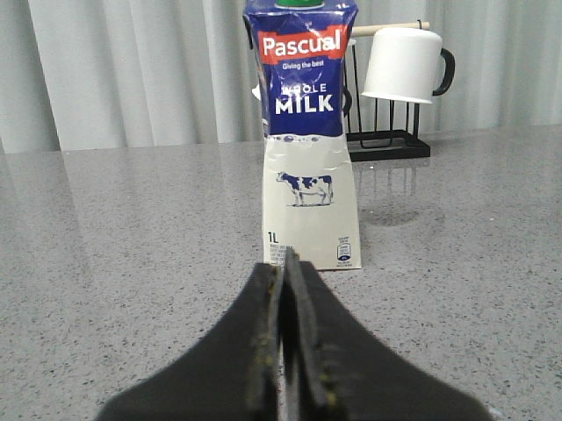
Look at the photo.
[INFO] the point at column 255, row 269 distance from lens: 4 inches
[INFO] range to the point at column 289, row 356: 4 inches
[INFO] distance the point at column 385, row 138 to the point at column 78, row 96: 21 inches
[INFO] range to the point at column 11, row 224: 18 inches
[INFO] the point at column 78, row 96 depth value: 30 inches
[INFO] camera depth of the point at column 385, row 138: 28 inches
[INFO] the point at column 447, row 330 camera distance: 10 inches
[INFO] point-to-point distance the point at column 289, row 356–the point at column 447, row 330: 7 inches
